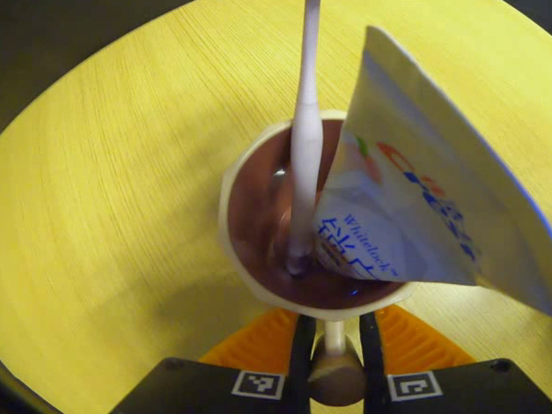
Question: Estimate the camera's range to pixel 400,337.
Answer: 8.9 centimetres.

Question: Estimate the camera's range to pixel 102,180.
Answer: 23.2 centimetres.

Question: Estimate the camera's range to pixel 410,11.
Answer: 24.9 centimetres.

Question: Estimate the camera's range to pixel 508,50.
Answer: 21.9 centimetres.

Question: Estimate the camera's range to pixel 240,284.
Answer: 20.2 centimetres.

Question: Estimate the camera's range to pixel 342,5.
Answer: 25.9 centimetres.

